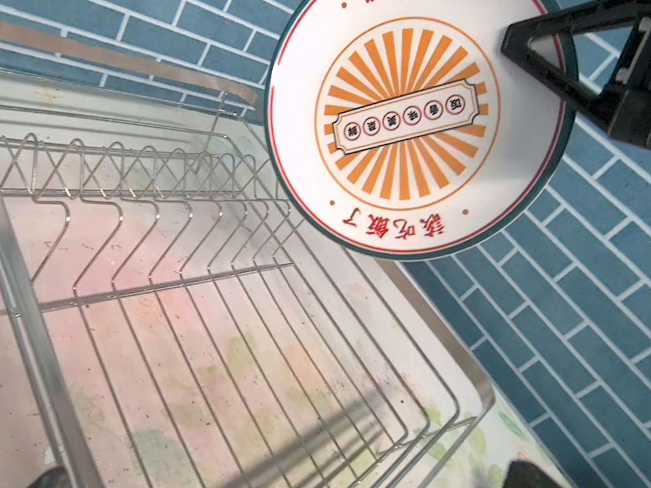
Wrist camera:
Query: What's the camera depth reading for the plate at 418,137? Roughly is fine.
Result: The plate at 418,137 sits about 28 cm away.
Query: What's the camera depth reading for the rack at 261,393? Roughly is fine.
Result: The rack at 261,393 sits about 38 cm away.
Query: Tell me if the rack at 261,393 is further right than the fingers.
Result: no
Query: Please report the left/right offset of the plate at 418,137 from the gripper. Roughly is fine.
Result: Approximately 9 cm to the right.
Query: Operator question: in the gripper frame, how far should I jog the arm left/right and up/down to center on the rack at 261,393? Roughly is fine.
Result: Move the gripper 2 cm to the left and 20 cm down.
